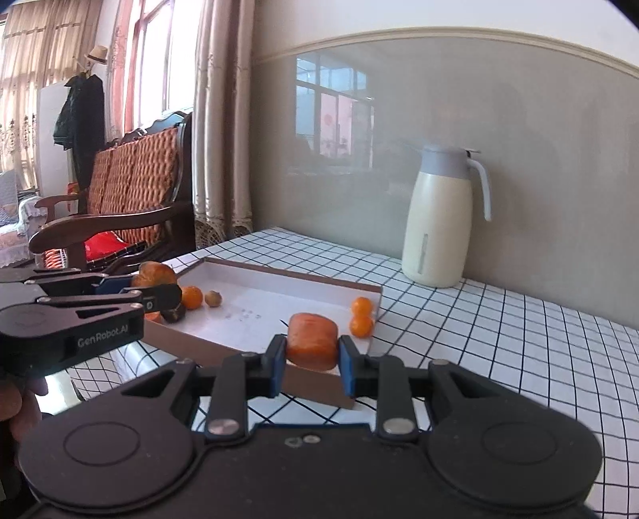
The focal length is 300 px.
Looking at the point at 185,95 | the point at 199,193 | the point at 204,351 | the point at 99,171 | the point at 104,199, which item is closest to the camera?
the point at 204,351

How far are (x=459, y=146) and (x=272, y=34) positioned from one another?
69.1 cm

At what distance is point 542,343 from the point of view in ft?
1.24

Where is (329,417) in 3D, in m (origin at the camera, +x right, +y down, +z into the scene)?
(0.016, 0.150, 0.286)

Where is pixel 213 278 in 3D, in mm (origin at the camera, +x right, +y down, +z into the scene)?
(-194, 9, 550)

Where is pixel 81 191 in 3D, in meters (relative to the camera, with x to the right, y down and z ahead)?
(-1.884, -0.662, 1.801)

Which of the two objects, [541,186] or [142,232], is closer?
[541,186]

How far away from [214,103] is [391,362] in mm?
908

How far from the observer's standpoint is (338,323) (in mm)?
446

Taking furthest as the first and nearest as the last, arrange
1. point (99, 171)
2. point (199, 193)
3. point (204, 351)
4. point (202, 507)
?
1. point (99, 171)
2. point (199, 193)
3. point (204, 351)
4. point (202, 507)

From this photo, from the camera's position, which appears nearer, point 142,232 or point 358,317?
point 358,317

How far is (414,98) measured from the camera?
0.56 meters

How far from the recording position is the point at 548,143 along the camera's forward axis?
0.42 meters

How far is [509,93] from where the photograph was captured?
43.3 centimetres

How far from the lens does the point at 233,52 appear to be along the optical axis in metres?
0.71

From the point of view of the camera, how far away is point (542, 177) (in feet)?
1.48

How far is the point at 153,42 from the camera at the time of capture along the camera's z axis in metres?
1.33

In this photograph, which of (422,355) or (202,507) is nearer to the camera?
(202,507)

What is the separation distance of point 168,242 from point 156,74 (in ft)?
4.14

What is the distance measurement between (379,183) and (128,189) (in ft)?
3.97

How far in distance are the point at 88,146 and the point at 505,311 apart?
2665mm

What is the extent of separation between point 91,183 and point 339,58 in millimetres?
2105

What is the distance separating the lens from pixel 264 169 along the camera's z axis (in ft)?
2.95
